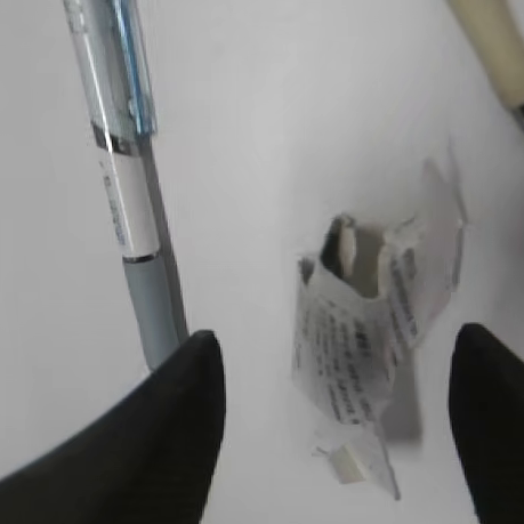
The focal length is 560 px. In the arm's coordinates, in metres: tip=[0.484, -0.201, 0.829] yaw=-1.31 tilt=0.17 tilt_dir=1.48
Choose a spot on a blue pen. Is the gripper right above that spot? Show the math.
Blue pen: pixel (104, 25)
Going straight down, the gripper lands at: (344, 344)
Error right in the image ~ -0.069 m
Error up in the image ~ 0.069 m
Image right, in the arm's axes = (cos(yaw), sin(yaw)) = (cos(-1.31), sin(-1.31)) = (0.258, -0.966)
Image up, in the arm's axes = (-sin(yaw), cos(yaw)) = (0.966, 0.258)
Move = error right * image right + error up * image up = -0.069 * (0.258, -0.966) + 0.069 * (0.966, 0.258) = (0.049, 0.084) m
Target = tip + move = (0.484, -0.201) + (0.049, 0.084) = (0.533, -0.117) m
Distance to move = sqrt(0.049**2 + 0.084**2) = 0.097 m
Lined up (within 0.02 m)? 0.097 >= 0.02, so no
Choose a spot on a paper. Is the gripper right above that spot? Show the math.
Paper: pixel (365, 333)
Going straight down, the gripper lands at: (344, 344)
Error right in the image ~ 0.004 m
Error up in the image ~ 0.005 m
Image right, in the arm's axes = (cos(yaw), sin(yaw)) = (cos(-1.31), sin(-1.31)) = (0.258, -0.966)
Image up, in the arm's axes = (-sin(yaw), cos(yaw)) = (0.966, 0.258)
Move = error right * image right + error up * image up = 0.004 * (0.258, -0.966) + 0.005 * (0.966, 0.258) = (0.006, -0.003) m
Target = tip + move = (0.484, -0.201) + (0.006, -0.003) = (0.490, -0.204) m
Distance to move = sqrt(0.006**2 + (-0.003)**2) = 0.007 m
Lined up (within 0.02 m)? 0.007 < 0.02, so yes
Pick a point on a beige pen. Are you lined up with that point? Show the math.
Beige pen: pixel (486, 19)
Going straight down, the gripper lands at: (344, 344)
Error right in the image ~ 0.028 m
Error up in the image ~ 0.071 m
Image right, in the arm's axes = (cos(yaw), sin(yaw)) = (cos(-1.31), sin(-1.31)) = (0.258, -0.966)
Image up, in the arm's axes = (-sin(yaw), cos(yaw)) = (0.966, 0.258)
Move = error right * image right + error up * image up = 0.028 * (0.258, -0.966) + 0.071 * (0.966, 0.258) = (0.076, -0.009) m
Target = tip + move = (0.484, -0.201) + (0.076, -0.009) = (0.560, -0.210) m
Distance to move = sqrt(0.076**2 + (-0.009)**2) = 0.077 m
Lined up (within 0.02 m)? 0.077 >= 0.02, so no
